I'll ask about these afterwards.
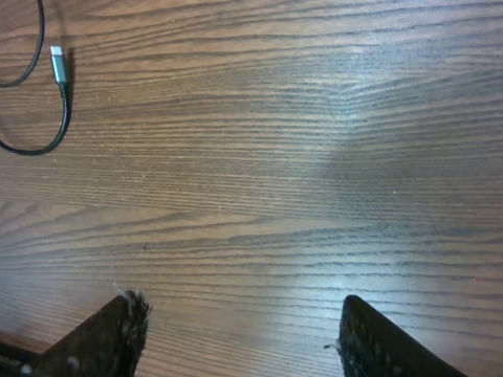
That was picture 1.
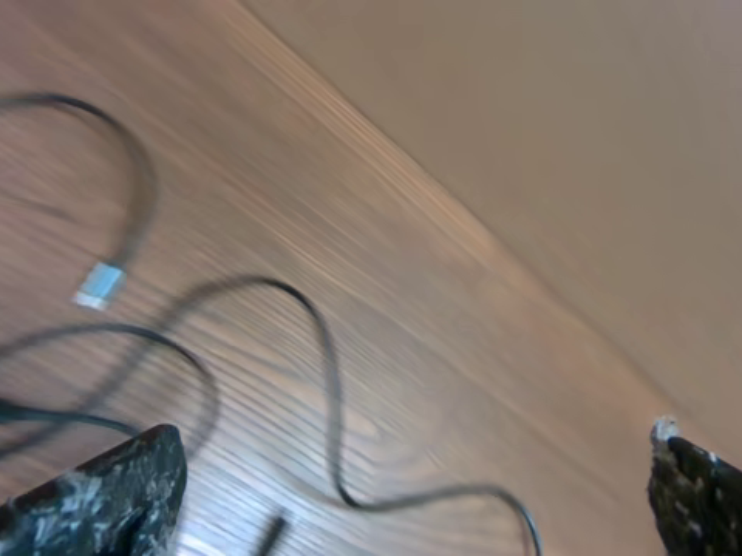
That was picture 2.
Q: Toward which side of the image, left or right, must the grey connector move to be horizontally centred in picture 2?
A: Right.
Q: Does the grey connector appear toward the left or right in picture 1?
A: Left.
